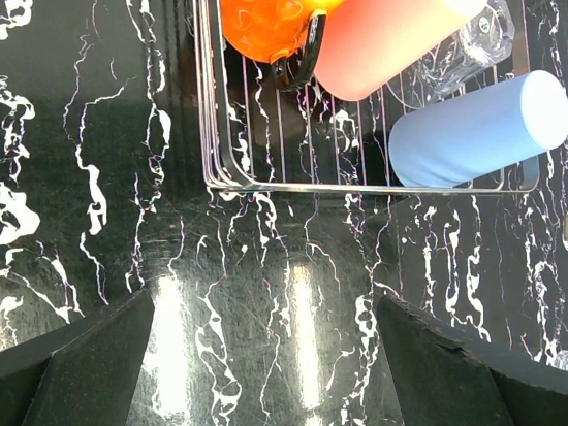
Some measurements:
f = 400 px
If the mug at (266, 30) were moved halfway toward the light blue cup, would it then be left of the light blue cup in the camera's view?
yes
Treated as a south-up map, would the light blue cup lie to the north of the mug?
yes
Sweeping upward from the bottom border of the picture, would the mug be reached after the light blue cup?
yes
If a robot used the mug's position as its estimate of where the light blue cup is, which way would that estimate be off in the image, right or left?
left
